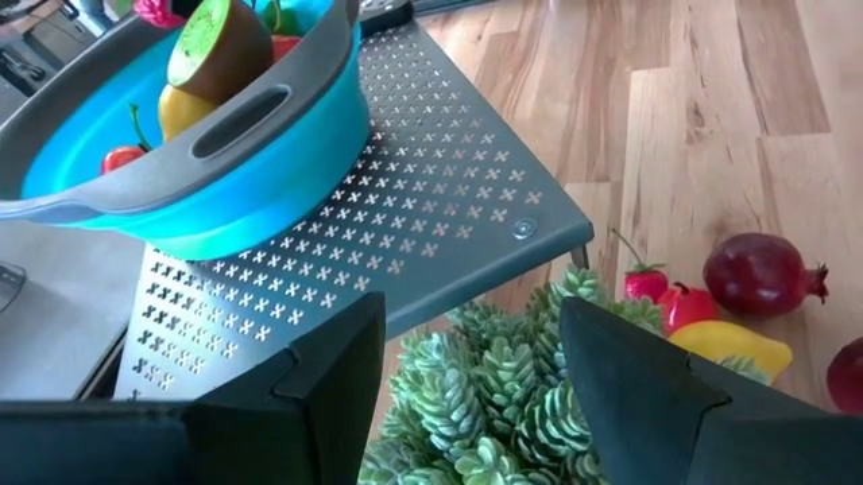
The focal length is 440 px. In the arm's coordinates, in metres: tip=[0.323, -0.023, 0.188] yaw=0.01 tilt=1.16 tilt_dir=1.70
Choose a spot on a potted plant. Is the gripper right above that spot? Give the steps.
Potted plant: at (513, 403)
Where the gripper would land: (505, 404)
Offset right in the picture ≈ 0.002 m
Offset up in the picture ≈ 0.001 m
Picture right, in the arm's axes = (cos(yaw), sin(yaw)) = (cos(0.01), sin(0.01)) = (1.000, 0.010)
Picture up, in the arm's axes = (-sin(yaw), cos(yaw)) = (-0.010, 1.000)
Move = offset right × picture right + offset up × picture up = 0.002 × (1.000, 0.010) + 0.001 × (-0.010, 1.000) = (0.002, 0.001) m
Target = tip + move = (0.323, -0.023) + (0.002, 0.001) = (0.325, -0.022) m
Distance to move = √(0.002² + 0.001²) = 0.002 m
Lined up (within 0.02 m)? 0.002 < 0.02, so yes
